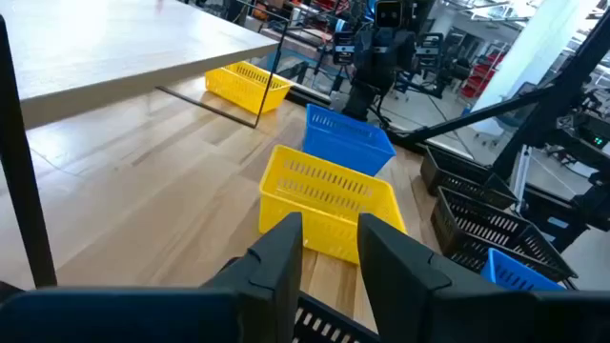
If I'm looking through this camera, how far away is the spot at (166, 70) in cm? Leave out the unit. -> 21.3
Depth to the spot at (523, 152), please. Report lengths in cm. Leave out the unit. -> 68.0
Need the closer of the spot at (476, 275) and the spot at (14, 154) to the camera. -> spot at (476, 275)
Is it the spot at (189, 91) or the spot at (51, 224) that's closer to the camera? -> spot at (51, 224)
